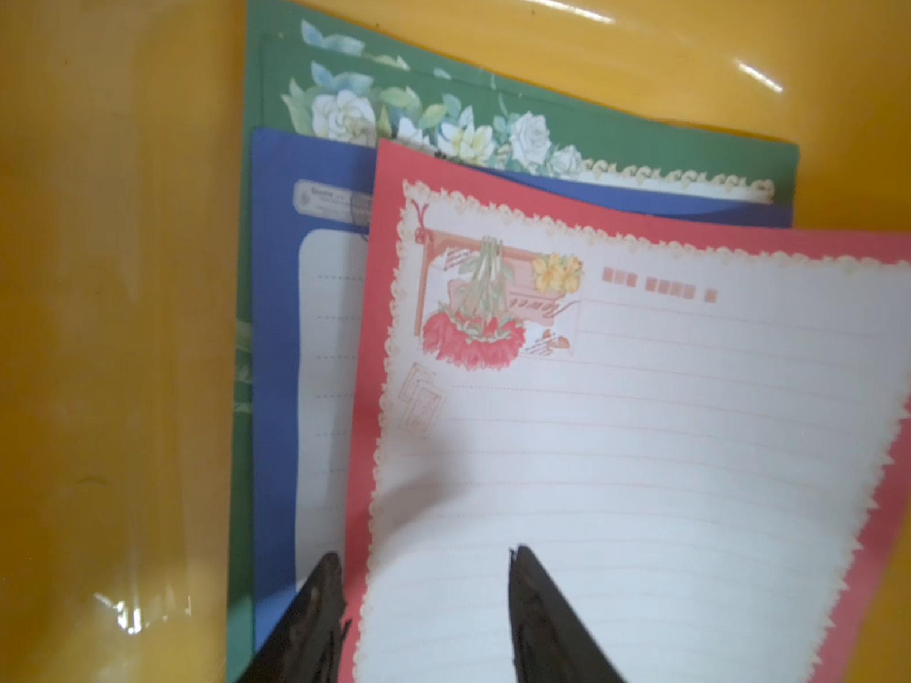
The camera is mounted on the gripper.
Distance from the fingertips to the stationery paper at (657, 399): 0.080 meters.
